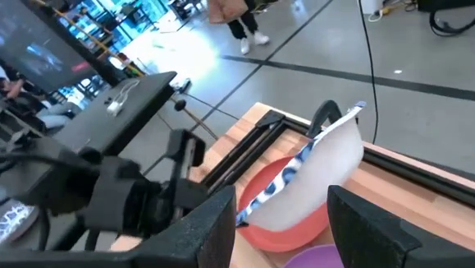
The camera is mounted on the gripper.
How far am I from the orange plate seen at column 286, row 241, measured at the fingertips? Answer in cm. 37.6 centimetres
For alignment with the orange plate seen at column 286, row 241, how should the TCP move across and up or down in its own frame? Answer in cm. 3.4 centimetres to the right, then 25.2 centimetres down
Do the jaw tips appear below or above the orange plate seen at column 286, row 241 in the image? above
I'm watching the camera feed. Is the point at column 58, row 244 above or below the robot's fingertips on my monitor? below
